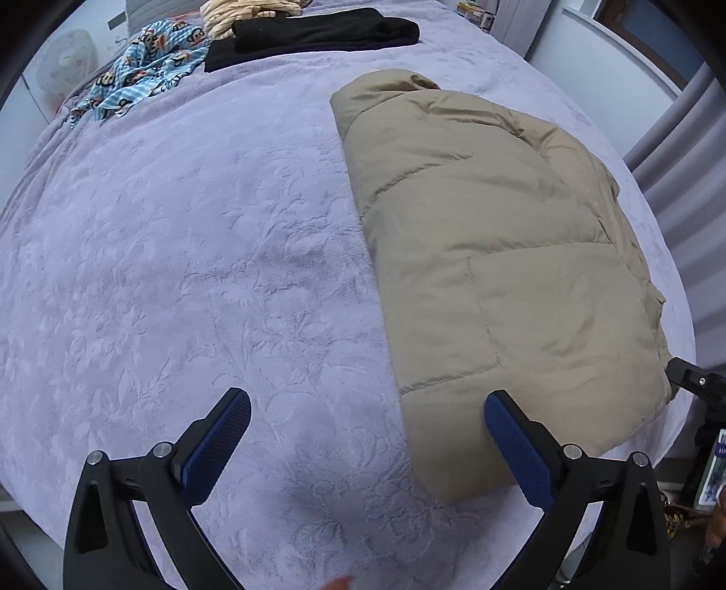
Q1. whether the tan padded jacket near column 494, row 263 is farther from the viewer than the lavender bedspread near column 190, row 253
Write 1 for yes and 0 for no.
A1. 0

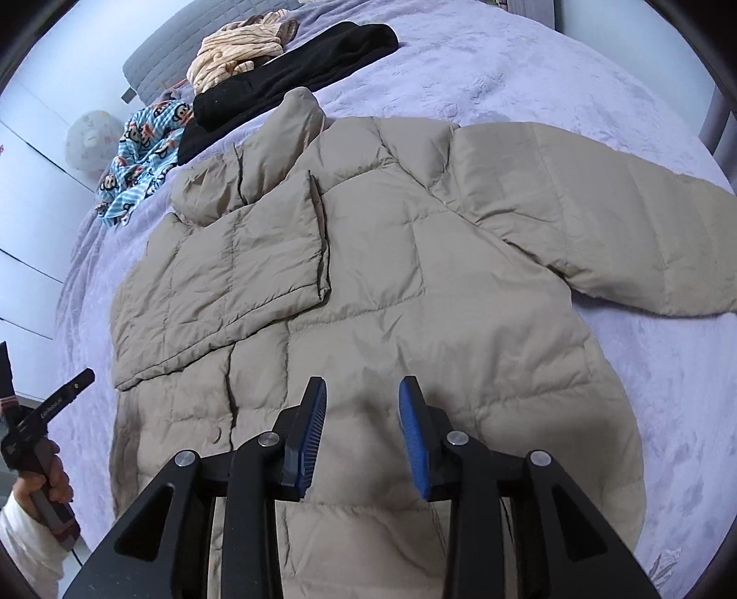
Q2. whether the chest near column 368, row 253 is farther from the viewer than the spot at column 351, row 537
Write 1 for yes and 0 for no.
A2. 1

